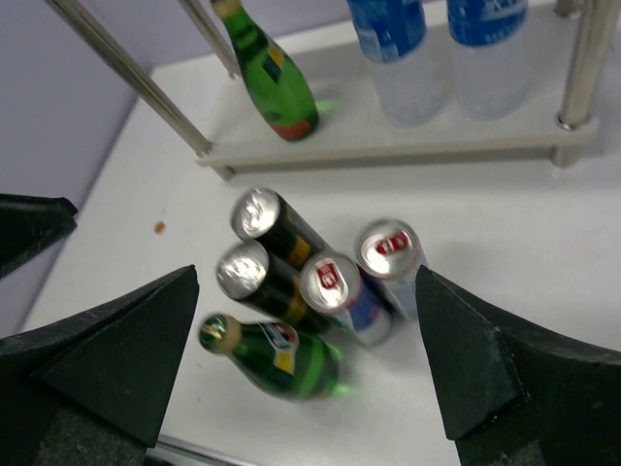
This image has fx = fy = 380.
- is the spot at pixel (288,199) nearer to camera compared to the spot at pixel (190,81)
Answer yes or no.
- Yes
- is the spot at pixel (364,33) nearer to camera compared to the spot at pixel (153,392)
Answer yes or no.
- No
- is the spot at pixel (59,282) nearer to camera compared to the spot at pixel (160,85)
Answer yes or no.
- Yes
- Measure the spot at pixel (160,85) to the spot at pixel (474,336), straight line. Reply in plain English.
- roughly 36.0 in
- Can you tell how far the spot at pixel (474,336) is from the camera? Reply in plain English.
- Around 3.7 in.
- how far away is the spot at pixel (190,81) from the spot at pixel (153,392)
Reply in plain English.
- ~31.8 in
